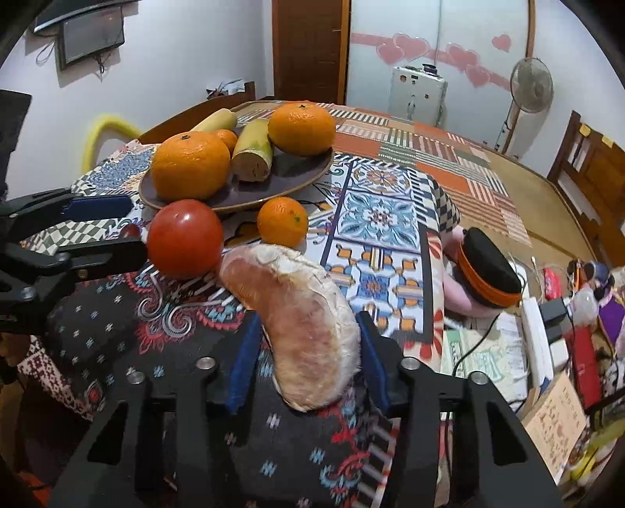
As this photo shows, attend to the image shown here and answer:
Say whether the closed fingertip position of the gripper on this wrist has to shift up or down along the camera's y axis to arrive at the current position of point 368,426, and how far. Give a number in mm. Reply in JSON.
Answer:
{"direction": "down", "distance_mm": 41}

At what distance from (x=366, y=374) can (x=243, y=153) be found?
0.174 m

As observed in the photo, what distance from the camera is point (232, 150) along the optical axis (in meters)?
0.217

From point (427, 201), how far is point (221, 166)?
183 millimetres

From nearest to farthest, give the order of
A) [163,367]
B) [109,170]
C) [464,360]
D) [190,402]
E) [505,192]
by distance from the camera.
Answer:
[190,402] < [163,367] < [464,360] < [109,170] < [505,192]

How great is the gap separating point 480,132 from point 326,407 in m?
2.244

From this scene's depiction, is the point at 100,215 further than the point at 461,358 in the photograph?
No

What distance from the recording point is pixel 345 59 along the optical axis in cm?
140.7

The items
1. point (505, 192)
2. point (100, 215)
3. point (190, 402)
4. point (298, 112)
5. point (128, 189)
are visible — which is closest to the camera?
point (190, 402)

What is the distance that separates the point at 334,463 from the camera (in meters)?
0.078

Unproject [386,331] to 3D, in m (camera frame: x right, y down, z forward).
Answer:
(0.044, 0.040, 0.123)

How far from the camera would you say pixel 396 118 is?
0.992 m

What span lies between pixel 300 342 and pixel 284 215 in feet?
0.250

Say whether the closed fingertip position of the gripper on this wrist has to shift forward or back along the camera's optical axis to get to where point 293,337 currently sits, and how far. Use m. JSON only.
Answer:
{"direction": "back", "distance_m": 0.022}

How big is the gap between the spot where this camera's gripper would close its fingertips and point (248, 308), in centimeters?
3.4

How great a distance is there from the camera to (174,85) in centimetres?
117.5

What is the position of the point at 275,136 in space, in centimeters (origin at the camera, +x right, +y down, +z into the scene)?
(-2.7, -11.1, 19.6)

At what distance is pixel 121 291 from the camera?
0.133 meters

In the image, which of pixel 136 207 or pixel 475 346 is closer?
pixel 136 207

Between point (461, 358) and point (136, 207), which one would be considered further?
point (461, 358)

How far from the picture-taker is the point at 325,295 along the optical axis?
0.111 metres

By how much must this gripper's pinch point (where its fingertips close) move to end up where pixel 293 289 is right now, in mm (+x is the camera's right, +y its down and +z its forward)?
(-7, -22, -13)

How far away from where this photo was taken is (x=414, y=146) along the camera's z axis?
2.498 ft

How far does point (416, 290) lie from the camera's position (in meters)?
0.140

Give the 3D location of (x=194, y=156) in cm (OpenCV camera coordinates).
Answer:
(-7.8, -7.2, 14.7)

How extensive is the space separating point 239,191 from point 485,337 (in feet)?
1.269

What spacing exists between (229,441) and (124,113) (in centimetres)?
162.0
